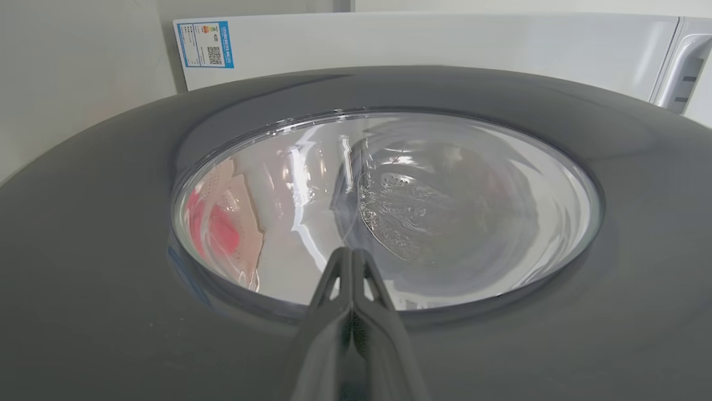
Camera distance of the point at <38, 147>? About 355 mm
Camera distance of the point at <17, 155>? About 336 mm
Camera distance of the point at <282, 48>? About 410 mm
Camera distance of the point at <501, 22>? About 340 mm
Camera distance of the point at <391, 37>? About 368 mm
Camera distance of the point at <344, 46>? About 383 mm
